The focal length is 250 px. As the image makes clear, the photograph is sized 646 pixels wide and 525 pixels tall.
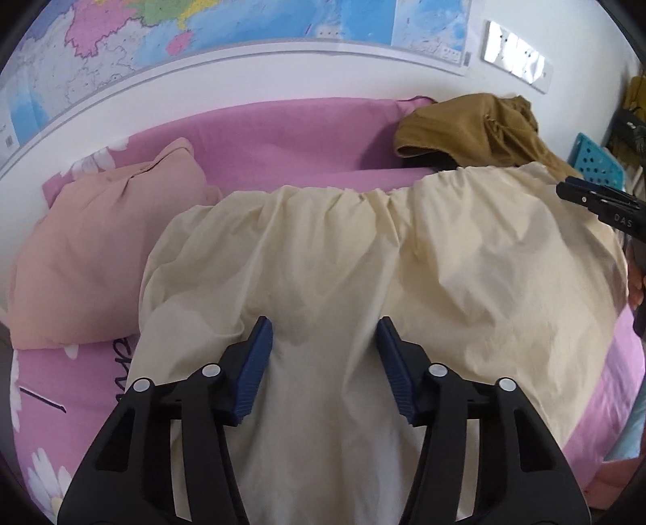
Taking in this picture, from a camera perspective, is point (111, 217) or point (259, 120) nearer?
point (111, 217)

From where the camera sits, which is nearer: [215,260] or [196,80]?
[215,260]

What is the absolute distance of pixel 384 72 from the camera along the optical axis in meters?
0.270

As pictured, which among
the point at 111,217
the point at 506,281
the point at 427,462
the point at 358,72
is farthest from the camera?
the point at 358,72

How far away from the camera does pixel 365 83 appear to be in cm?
28.2

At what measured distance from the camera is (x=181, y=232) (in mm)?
131

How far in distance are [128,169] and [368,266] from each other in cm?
33.4

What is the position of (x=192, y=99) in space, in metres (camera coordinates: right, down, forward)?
(-0.168, -0.207, 0.238)

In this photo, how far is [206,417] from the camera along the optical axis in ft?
0.173

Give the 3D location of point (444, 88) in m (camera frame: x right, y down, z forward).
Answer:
(0.198, -0.281, 0.297)

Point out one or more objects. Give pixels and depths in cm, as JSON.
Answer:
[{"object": "pink bedsheet", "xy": [283, 137], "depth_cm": 30.2}, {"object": "cream garment", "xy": [363, 259], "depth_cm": 12.7}]

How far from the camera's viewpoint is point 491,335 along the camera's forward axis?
99 millimetres

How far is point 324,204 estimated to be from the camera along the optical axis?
0.463 ft

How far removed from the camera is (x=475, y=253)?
136mm

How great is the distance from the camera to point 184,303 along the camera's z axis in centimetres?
11.0

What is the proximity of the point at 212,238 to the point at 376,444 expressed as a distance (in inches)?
5.04

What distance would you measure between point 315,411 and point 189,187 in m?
0.205

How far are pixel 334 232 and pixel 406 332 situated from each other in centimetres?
6.4
